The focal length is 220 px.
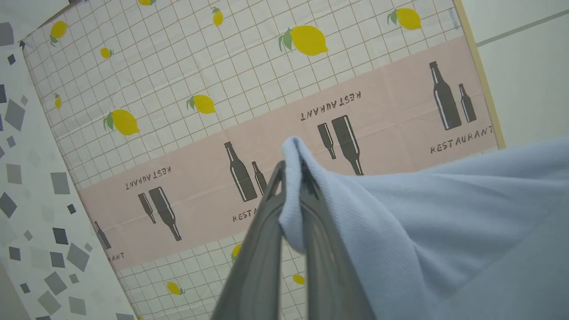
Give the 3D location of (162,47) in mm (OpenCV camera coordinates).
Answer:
(-305, -259, 533)

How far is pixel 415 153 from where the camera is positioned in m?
0.521

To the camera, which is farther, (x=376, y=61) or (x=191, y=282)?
(x=191, y=282)

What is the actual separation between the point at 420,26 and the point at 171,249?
33.72 inches

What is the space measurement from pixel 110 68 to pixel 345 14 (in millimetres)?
610

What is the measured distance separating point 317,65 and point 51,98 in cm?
73.9

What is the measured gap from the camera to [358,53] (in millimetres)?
505

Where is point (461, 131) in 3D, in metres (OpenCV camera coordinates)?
(0.428, -0.045, 0.507)

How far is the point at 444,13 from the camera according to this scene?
18.86 inches

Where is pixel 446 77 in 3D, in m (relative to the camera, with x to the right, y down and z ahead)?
(0.385, -0.174, 0.496)

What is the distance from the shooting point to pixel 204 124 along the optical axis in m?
0.551

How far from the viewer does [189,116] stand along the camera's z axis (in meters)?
0.551

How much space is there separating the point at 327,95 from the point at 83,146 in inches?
26.78

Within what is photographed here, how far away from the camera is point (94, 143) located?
1.889 ft

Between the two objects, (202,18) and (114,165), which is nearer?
(202,18)

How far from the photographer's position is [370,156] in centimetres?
52.9

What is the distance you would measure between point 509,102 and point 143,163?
0.956m

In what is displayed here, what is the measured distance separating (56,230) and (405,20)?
107.9cm

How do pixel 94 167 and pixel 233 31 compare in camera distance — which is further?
pixel 94 167

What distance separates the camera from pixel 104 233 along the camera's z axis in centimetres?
60.5

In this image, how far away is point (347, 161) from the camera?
534mm
